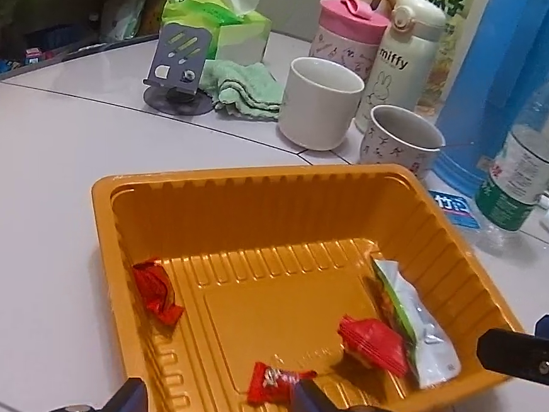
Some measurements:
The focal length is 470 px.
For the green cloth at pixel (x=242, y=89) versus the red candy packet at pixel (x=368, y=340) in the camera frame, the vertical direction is up.
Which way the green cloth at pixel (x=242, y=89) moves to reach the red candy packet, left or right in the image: right.
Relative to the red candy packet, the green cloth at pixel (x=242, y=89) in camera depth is farther.
